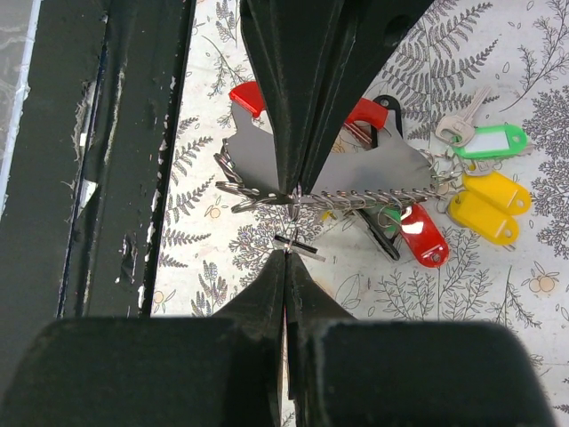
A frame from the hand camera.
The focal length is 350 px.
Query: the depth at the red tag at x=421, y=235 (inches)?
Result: Approximately 9.1 in.
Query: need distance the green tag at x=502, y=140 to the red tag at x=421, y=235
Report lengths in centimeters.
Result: Approximately 8.8 cm.
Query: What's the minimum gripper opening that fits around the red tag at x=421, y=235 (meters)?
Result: Approximately 0.021 m.
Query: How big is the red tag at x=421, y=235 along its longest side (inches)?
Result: Approximately 1.7 in.
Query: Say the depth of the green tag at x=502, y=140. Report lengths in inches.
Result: Approximately 9.4 in.
